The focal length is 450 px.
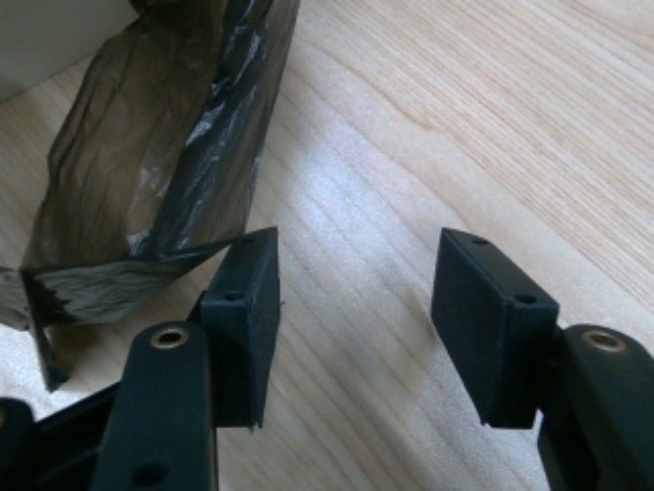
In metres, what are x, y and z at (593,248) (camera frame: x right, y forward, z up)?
(0.074, 0.125, -0.001)

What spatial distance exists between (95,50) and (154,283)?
0.297 ft

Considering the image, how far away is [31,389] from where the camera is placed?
0.10 metres

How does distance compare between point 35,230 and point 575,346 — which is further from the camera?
point 35,230

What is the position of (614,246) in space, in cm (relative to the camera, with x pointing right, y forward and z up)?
(8.0, 12.5, 0.0)

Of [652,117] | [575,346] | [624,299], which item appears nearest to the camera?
[575,346]

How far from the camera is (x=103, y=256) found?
0.313 ft

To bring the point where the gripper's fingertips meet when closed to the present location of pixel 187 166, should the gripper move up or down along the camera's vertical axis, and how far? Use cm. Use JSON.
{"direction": "up", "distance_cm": 2.4}

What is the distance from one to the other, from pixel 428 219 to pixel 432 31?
70 mm

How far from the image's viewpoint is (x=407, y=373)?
109 millimetres

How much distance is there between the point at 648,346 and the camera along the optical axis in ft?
0.38

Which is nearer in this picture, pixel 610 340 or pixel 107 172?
pixel 610 340

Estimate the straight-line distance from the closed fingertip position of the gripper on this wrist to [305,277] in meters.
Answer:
0.01

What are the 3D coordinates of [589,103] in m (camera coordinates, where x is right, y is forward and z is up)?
(0.084, 0.143, 0.045)

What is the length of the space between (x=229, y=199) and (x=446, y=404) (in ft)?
0.23

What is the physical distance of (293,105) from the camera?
0.14m

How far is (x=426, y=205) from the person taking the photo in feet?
0.41

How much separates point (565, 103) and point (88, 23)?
14.6cm

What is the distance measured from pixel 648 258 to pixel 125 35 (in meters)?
0.16

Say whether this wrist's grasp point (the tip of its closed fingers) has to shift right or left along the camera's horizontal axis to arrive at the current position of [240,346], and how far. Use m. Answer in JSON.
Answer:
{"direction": "left", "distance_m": 0.019}

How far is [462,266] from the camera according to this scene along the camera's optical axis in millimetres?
83

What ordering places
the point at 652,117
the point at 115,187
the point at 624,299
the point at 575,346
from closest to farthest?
the point at 575,346 → the point at 115,187 → the point at 624,299 → the point at 652,117

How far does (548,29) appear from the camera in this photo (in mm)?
154

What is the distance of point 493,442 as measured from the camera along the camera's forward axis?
0.10 m

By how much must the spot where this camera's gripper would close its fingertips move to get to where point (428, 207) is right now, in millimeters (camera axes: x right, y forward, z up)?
(23, 13, 17)

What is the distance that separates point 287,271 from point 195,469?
0.238 ft

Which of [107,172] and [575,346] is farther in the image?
[107,172]
